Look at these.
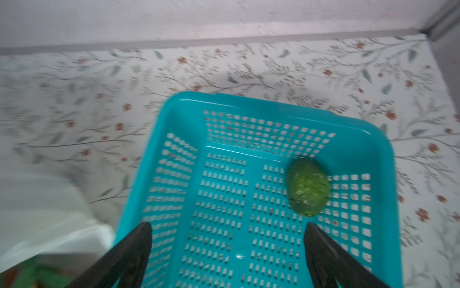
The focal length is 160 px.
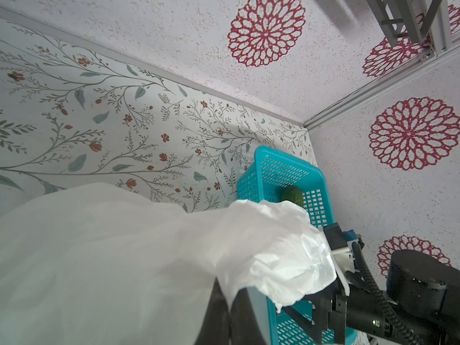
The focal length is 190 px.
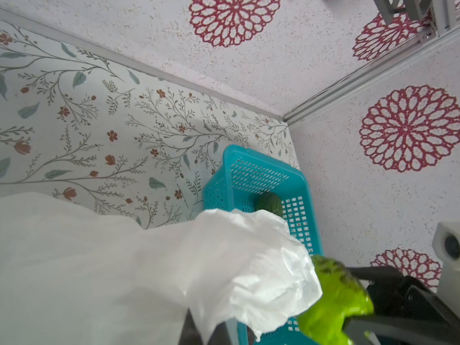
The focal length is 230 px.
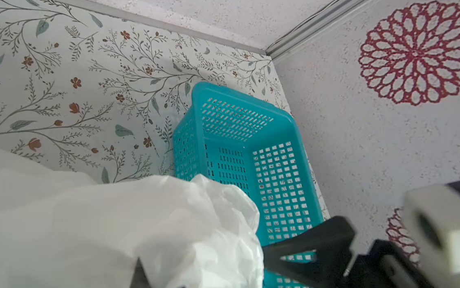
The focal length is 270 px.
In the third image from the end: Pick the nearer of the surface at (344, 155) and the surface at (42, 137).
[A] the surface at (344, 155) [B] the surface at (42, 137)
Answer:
[B] the surface at (42, 137)
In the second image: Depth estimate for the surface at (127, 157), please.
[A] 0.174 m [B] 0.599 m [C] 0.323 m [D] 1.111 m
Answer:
[C] 0.323 m
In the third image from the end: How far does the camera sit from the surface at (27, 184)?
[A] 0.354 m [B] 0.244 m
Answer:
[B] 0.244 m
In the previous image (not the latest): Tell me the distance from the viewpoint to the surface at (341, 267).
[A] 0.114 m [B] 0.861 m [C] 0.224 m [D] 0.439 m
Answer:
[C] 0.224 m
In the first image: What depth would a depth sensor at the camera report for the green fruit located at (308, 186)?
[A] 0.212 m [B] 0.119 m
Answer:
[A] 0.212 m
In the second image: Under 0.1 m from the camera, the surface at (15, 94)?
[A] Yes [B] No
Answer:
[B] No
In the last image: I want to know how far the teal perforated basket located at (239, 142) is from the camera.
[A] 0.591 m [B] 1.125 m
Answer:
[A] 0.591 m
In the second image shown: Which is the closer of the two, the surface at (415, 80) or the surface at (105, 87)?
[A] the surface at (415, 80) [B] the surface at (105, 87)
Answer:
[B] the surface at (105, 87)
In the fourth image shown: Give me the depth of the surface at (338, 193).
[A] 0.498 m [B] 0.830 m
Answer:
[B] 0.830 m
